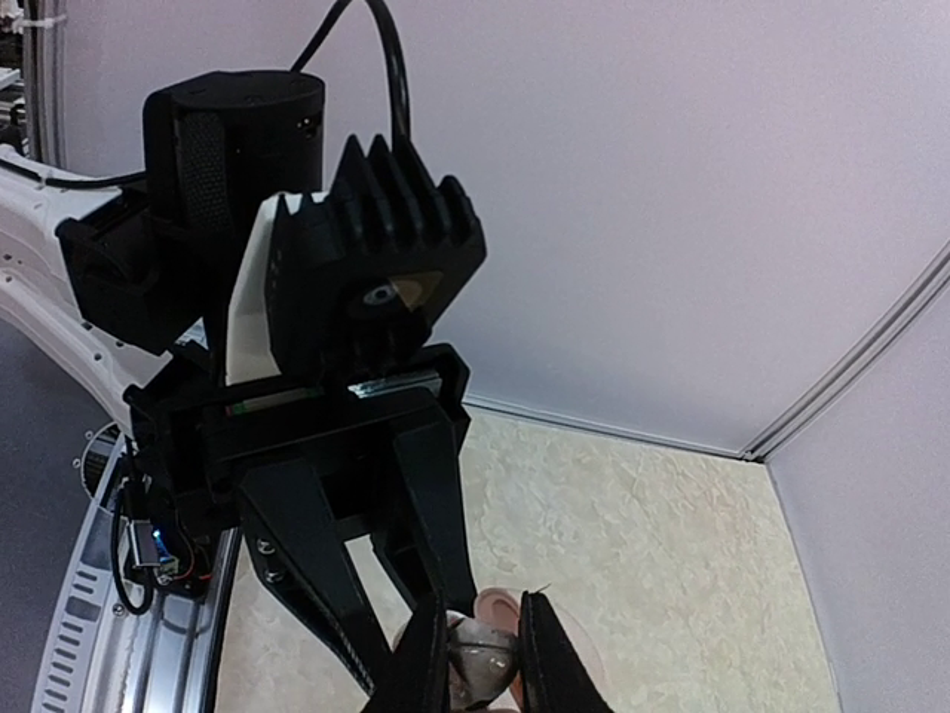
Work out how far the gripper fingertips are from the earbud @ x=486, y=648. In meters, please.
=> 0.010 m
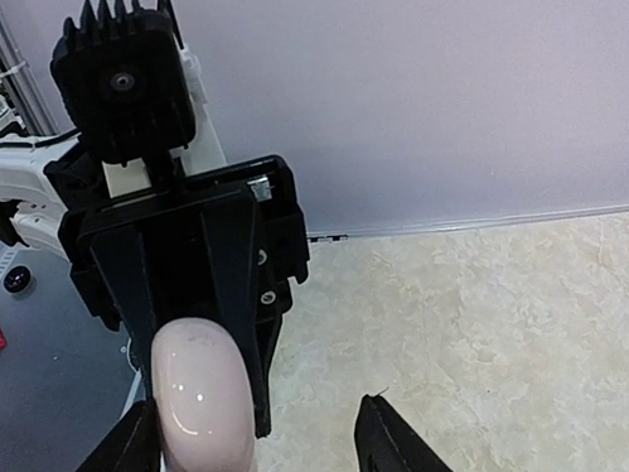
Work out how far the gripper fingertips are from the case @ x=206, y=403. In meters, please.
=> 0.017 m
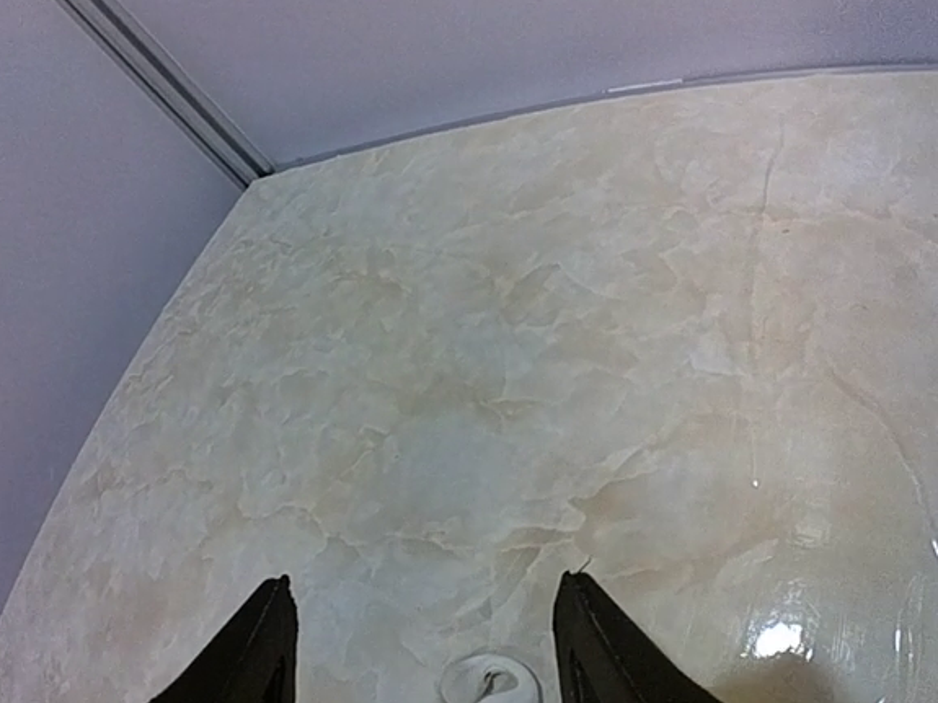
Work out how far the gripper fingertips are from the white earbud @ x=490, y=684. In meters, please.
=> 0.066 m
